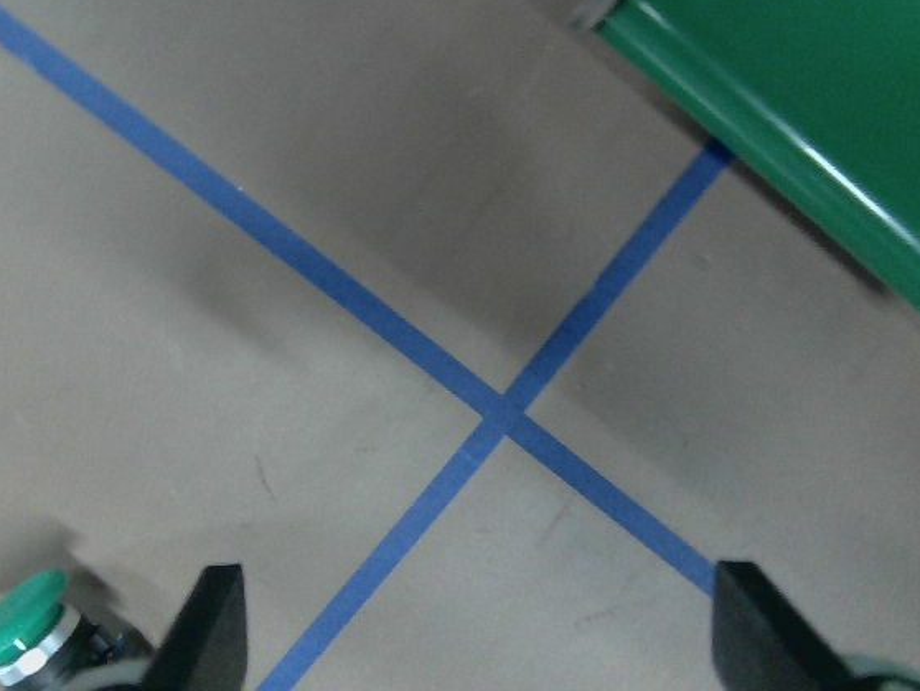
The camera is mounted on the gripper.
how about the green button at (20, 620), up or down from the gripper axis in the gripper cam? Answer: down
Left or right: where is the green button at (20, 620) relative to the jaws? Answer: left
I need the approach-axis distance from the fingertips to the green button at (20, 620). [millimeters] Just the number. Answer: 66
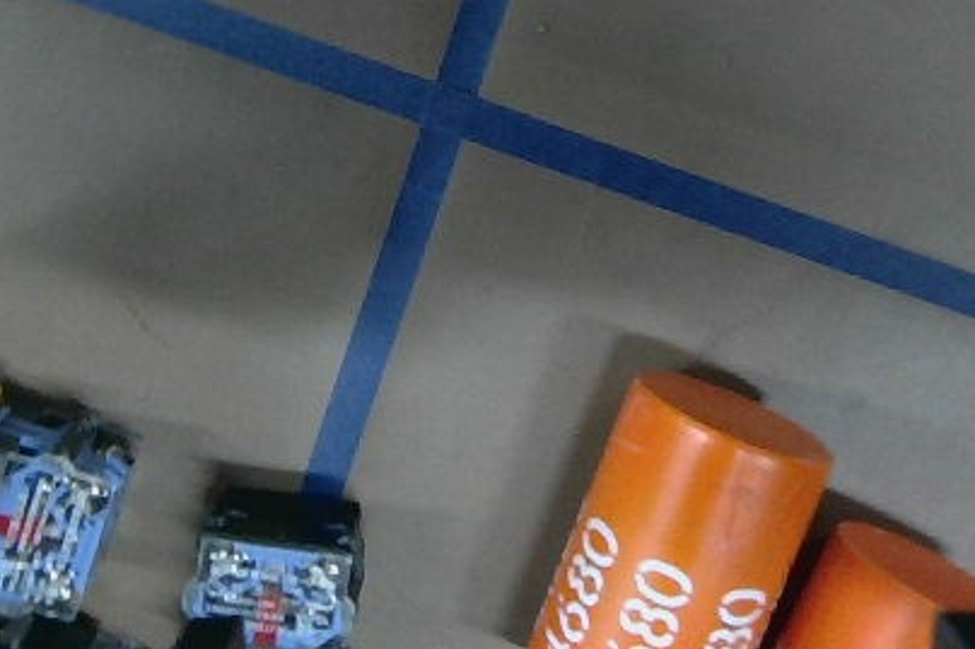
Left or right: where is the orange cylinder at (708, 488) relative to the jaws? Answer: right
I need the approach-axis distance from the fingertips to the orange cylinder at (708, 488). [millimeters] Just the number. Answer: 66
